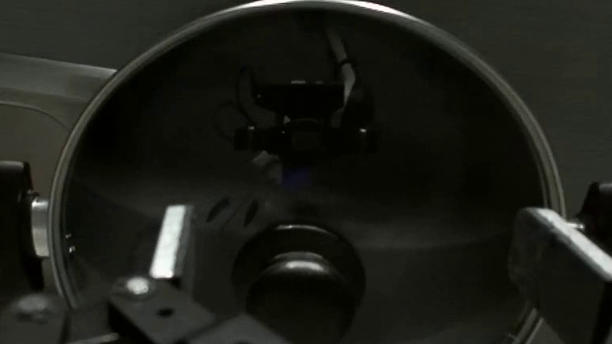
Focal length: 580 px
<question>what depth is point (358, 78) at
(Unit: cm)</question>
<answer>35.3</answer>
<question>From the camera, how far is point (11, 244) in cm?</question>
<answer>28.7</answer>
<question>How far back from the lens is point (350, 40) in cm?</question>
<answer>34.4</answer>
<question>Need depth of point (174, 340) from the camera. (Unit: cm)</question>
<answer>9.6</answer>
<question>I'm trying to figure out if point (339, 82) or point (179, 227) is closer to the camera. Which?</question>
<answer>point (179, 227)</answer>
